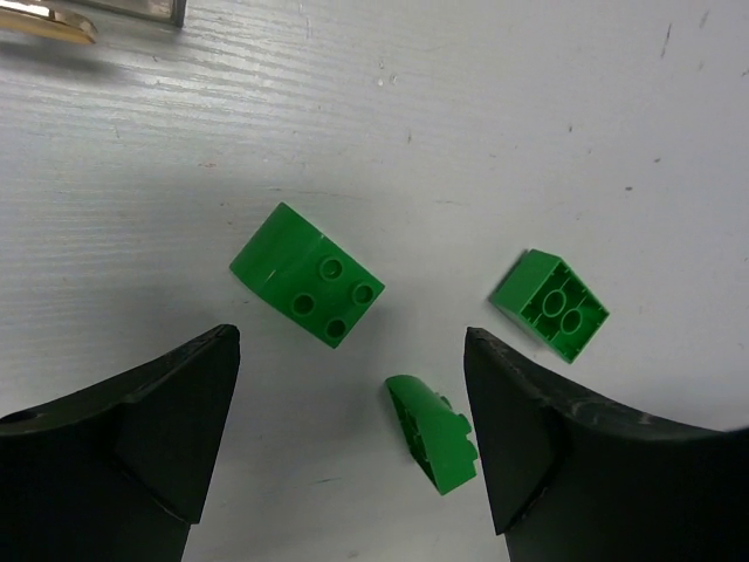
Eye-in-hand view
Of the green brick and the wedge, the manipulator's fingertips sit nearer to the green brick.
